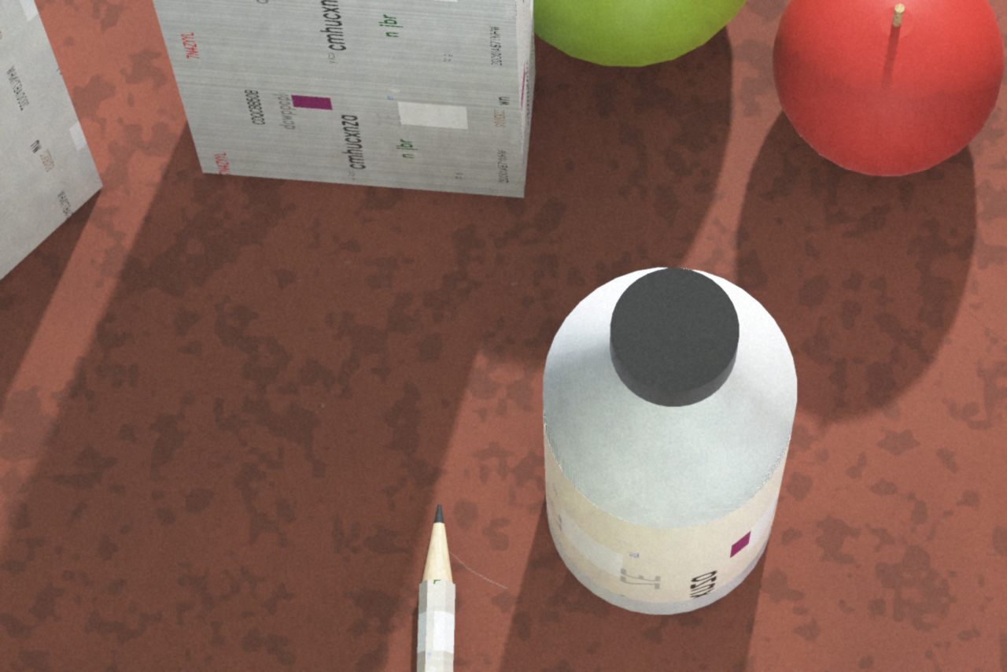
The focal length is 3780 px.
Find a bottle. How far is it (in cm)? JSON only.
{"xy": [665, 437], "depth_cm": 89.5}
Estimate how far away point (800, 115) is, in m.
1.02
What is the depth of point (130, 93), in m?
1.07
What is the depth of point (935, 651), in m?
1.02
